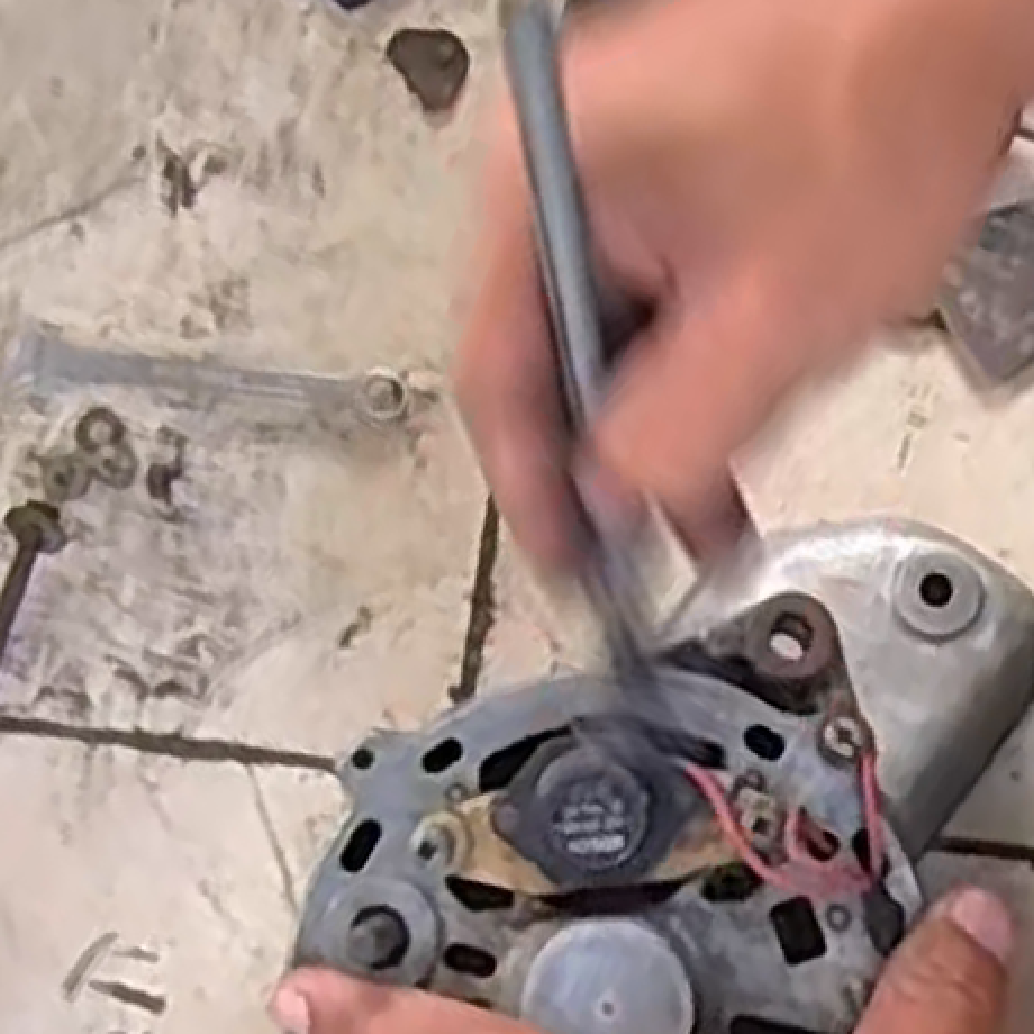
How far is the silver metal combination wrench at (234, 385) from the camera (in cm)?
62.6
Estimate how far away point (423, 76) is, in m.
0.658
